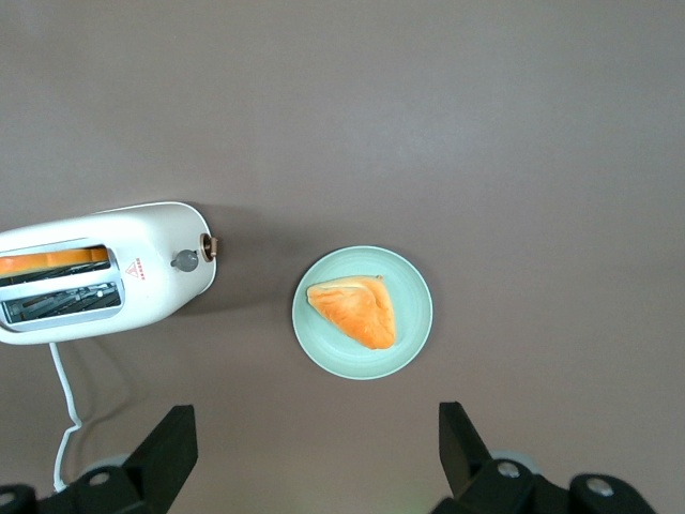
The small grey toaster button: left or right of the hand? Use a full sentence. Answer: Relative to the gripper, the small grey toaster button is on the left.
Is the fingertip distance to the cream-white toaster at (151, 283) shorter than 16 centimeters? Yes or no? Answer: No.
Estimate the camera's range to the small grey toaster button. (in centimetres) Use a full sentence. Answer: The small grey toaster button sits 44.4 centimeters from the camera.
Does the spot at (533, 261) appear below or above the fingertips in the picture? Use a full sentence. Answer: In the picture, the spot at (533, 261) is above the fingertips.
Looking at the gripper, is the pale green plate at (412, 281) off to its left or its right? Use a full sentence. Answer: The pale green plate lies to the gripper's right.
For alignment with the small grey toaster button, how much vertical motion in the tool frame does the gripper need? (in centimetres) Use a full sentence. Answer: In the wrist view, the vertical jog that puts the tool tip in line with the small grey toaster button is 1.3 centimeters up.
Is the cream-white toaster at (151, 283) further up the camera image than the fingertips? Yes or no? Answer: Yes.
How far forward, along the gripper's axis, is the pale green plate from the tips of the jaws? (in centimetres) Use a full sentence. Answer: For the fingertips to be even with the pale green plate, the arm must advance 43.5 centimeters.
